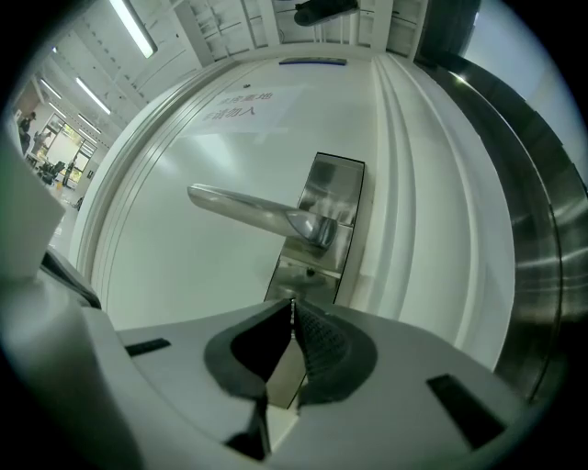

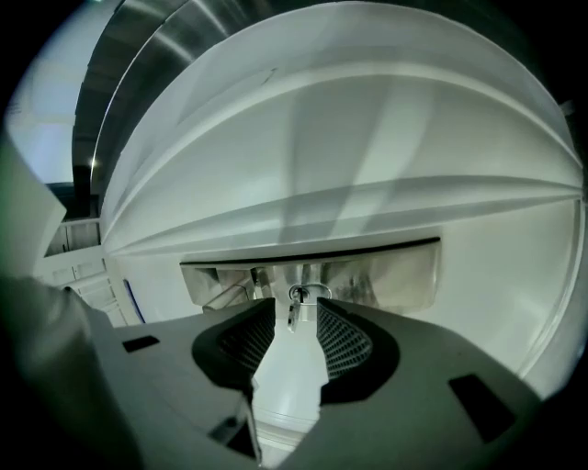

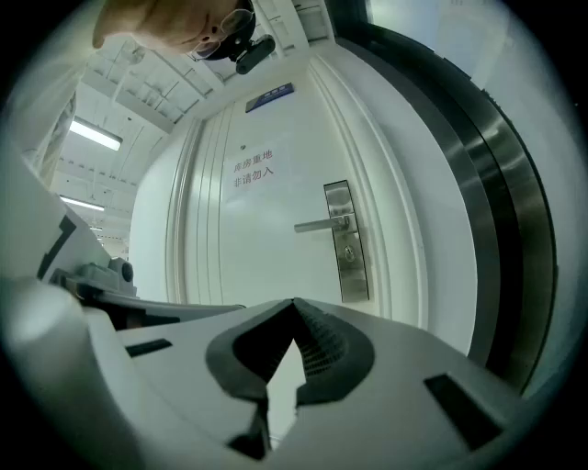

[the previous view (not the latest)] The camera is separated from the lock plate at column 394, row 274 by 10.2cm.
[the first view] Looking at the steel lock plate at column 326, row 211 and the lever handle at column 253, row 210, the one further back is the steel lock plate.
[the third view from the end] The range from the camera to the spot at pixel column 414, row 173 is 12.0cm.
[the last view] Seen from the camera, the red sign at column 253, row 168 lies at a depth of 51.1cm.
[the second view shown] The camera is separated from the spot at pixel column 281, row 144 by 7.3cm.
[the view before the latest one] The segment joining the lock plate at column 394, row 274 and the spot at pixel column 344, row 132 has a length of 11.5cm.
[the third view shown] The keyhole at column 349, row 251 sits 33.7cm from the camera.
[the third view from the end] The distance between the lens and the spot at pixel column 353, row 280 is 13.1cm.
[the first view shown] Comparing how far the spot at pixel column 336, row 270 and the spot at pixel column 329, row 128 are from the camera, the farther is the spot at pixel column 329, row 128.
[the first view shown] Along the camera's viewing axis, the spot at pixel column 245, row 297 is 14.2cm out.
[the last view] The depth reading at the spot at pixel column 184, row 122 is 89.3cm.
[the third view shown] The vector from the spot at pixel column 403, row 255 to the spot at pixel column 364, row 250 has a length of 9.3cm.
